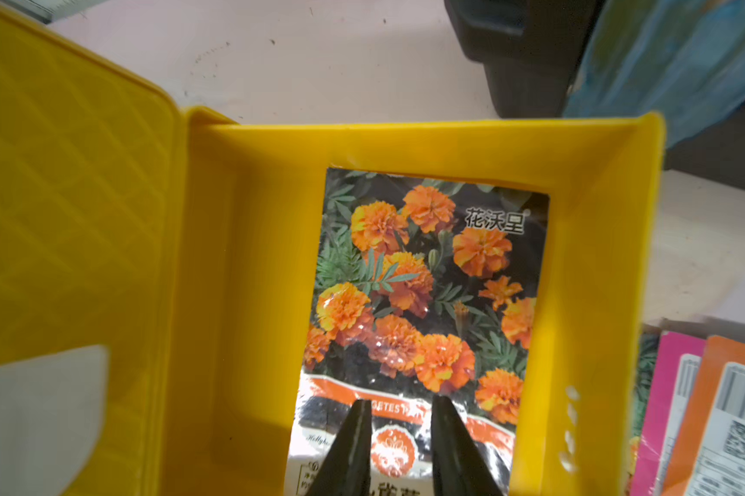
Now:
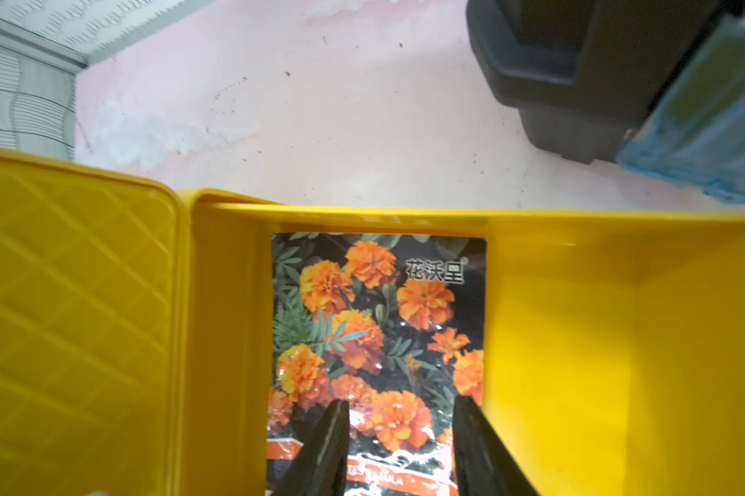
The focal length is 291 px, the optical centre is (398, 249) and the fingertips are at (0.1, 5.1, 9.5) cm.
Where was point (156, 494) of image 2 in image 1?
[145, 374]
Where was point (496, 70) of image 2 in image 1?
[465, 23]
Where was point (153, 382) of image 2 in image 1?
[149, 269]
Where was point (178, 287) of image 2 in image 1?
[174, 190]
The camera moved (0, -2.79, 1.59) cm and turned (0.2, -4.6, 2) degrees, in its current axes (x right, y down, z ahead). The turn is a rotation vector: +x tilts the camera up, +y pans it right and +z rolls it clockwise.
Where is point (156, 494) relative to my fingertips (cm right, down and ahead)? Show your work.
Match in image 1: (145, 374)
Lens distortion: small
With the camera's turn undone = (145, 374) rotated by (-0.2, 4.6, -2) degrees = (187, 375)
Shift in y = 375 - 494 = -119 px
Pixels from centre = 375 - 249 = 126 px
Depth = (focal length * move down - pixels from centre * move ahead) / shift = (291 * (-2.79) - 126 * 1.59) / (-119) = (-811.89 - 200.34) / (-119) = -1012.23 / (-119) = 8.5 cm
Right of the camera: about -7.1 cm
Down from the camera: about 6.7 cm
Offset = (right, down, depth) - fingertips = (-7.1, 6.7, 8.5) - (0.1, 5.1, 9.5) = (-7.2, 1.6, -1.0) cm
Would closing now pinch that exact spot? no
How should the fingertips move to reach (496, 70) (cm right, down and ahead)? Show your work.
Match in image 1: (465, 23)
Lens distortion: small, but non-square pixels can throw off triangulation
Depth: about 9.3 cm
Right of the camera: about 3.2 cm
Down from the camera: about -5.4 cm
Offset = (right, down, depth) - fingertips = (3.2, -5.4, 9.3) - (0.1, 5.1, 9.5) = (3.1, -10.5, -0.2) cm
Would closing now pinch that exact spot? no
